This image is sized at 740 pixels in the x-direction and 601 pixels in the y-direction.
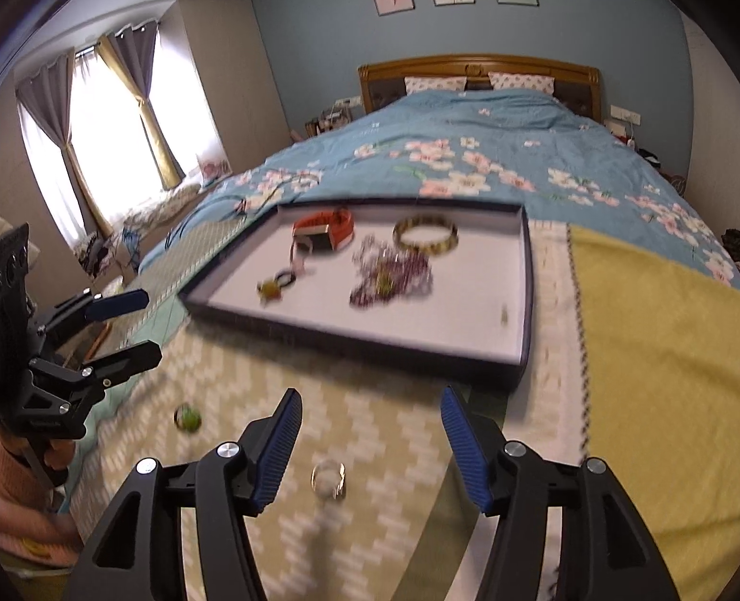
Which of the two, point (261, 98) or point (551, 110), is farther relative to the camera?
point (261, 98)

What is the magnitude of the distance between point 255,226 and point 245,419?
243 mm

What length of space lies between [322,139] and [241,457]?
1.415m

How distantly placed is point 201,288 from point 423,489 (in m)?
0.273

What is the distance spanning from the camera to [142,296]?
0.188 metres

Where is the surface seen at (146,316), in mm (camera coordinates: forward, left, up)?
(290, 280, -14)

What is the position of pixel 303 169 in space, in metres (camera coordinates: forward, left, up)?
(0.992, 0.243, 0.487)

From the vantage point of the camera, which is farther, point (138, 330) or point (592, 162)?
point (592, 162)

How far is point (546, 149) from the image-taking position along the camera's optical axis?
0.766m

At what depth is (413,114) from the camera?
4.471ft

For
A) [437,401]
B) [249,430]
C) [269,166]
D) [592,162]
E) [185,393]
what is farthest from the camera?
[269,166]

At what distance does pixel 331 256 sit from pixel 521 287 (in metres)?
0.175

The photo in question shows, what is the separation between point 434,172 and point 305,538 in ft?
1.966

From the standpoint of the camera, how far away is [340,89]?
6.796 ft

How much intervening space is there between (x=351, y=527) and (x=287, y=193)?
856 mm

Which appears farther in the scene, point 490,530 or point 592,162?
point 592,162

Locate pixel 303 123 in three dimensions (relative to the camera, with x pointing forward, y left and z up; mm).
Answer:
(2457, 639, 1746)

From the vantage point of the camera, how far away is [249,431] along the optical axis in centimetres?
8.4

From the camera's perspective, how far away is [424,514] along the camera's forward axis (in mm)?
109

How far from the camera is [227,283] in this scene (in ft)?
0.962

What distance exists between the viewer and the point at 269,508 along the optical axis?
4.77 inches

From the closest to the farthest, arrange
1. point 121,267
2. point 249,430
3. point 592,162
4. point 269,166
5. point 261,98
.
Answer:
point 249,430
point 592,162
point 269,166
point 121,267
point 261,98

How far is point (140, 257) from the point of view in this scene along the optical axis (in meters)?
1.598
